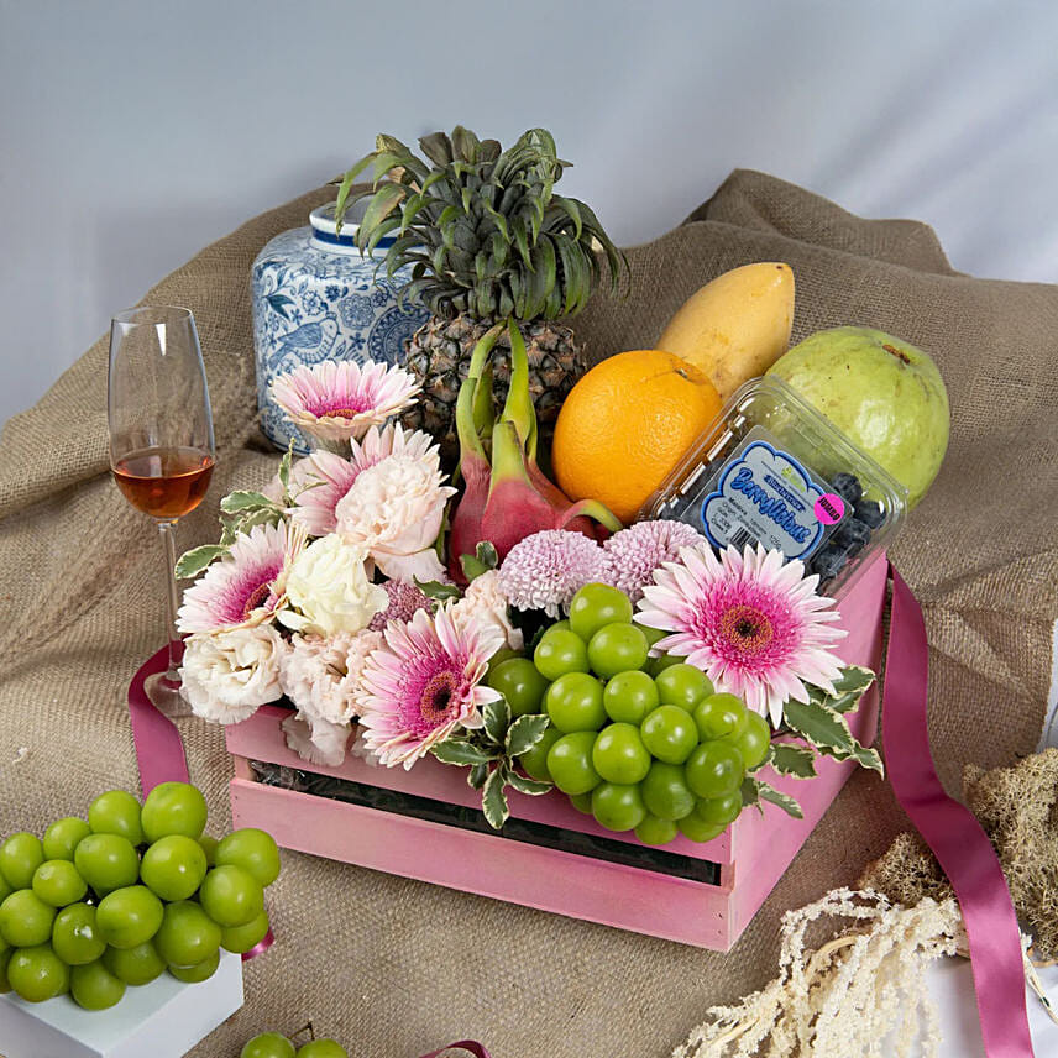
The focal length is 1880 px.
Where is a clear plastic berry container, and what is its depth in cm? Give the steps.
Location: (785, 486)
Edge pixels: (689, 451), (896, 528)
Apparent span = √((896 − 689)² + (528 − 451)²) = 221 px
True span ≈ 11.4 cm
Depth = focal length × true span ÷ apparent span = 1880 × 11.4 ÷ 221 = 97.0 cm
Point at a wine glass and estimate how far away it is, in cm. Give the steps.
Location: (160, 443)
Edge pixels: (156, 305), (174, 713)
Apparent span = √((174 − 156)² + (713 − 305)²) = 408 px
True span ≈ 22.5 cm
Depth = focal length × true span ÷ apparent span = 1880 × 22.5 ÷ 408 = 103.7 cm
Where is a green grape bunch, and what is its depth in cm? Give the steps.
Location: (634, 724)
Edge pixels: (538, 643), (736, 816)
Apparent span = √((736 − 538)² + (816 − 643)²) = 263 px
True span ≈ 11.8 cm
Depth = focal length × true span ÷ apparent span = 1880 × 11.8 ÷ 263 = 84.3 cm
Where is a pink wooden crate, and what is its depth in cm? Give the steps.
Location: (548, 863)
Edge pixels: (236, 823), (820, 818)
Apparent span = √((820 − 236)² + (823 − 818)²) = 584 px
True span ≈ 28.8 cm
Depth = focal length × true span ÷ apparent span = 1880 × 28.8 ÷ 584 = 92.7 cm
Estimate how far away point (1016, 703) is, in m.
1.11
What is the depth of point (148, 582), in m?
1.25
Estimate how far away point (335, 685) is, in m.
0.90
